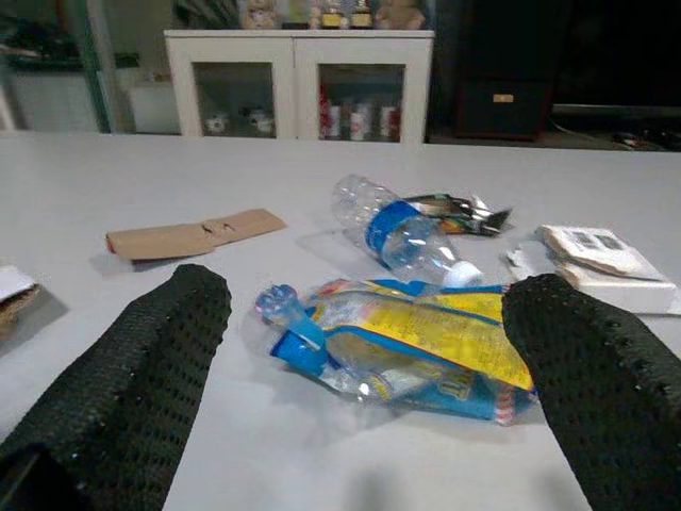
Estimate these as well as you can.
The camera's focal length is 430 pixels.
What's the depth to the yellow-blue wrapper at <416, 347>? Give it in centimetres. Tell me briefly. Roughly 21.0 cm.
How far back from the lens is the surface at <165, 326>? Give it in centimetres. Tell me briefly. Roughly 7.0 cm.
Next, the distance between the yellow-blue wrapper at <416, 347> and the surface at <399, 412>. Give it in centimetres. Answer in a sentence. The distance is about 3.7 cm.
